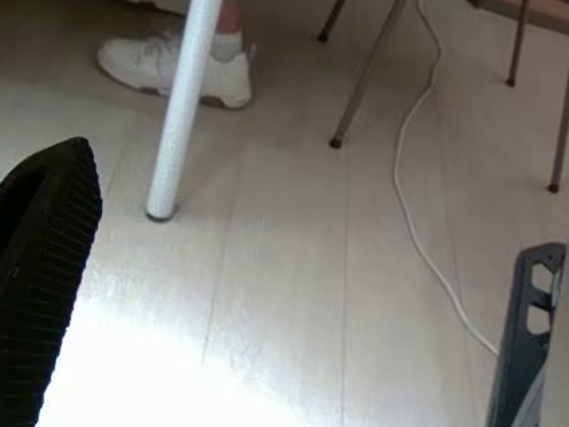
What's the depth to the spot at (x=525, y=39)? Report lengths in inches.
The camera is 84.3 inches from the spot at (x=525, y=39).
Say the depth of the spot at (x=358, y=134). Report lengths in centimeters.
The camera is 166.5 centimeters from the spot at (x=358, y=134).
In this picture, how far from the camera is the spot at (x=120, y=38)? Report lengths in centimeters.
Around 157.5 centimeters.
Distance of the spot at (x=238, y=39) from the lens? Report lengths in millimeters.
I'd say 1579 millimeters.
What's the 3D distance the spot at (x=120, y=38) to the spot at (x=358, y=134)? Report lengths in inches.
It comes to 18.5 inches.
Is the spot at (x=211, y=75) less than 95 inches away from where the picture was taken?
Yes.
